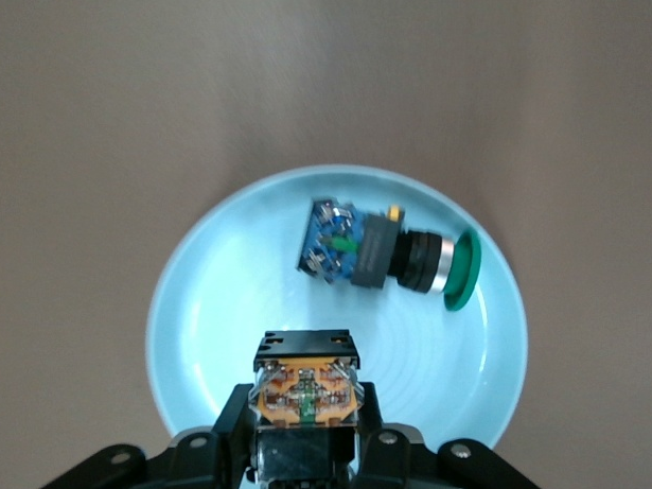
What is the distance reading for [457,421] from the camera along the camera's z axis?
0.217 metres

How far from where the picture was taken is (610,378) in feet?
0.713

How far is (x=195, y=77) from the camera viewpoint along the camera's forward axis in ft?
0.648

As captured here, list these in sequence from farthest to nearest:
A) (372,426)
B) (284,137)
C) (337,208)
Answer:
(284,137) > (337,208) > (372,426)

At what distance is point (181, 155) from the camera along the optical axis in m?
0.204

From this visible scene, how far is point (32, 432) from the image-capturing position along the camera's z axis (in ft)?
0.751

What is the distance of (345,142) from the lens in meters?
0.201

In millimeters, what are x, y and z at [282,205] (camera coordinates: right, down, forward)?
(-21, -19, 199)

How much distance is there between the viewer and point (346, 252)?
0.180 m

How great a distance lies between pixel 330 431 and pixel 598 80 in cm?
19.9

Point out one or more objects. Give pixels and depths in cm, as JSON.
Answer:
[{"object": "orange switch", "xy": [306, 386], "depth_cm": 13.4}, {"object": "light blue plate", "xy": [216, 342], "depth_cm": 21.5}]

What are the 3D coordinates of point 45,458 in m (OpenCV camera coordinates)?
(-0.159, 0.122, 0.231)

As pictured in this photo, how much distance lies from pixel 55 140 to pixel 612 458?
34.1cm

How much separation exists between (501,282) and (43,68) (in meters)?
0.241

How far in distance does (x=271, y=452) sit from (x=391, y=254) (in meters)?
0.092

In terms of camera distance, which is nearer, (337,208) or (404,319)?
(337,208)

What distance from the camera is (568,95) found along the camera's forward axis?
0.195 m

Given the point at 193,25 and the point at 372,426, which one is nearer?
the point at 372,426
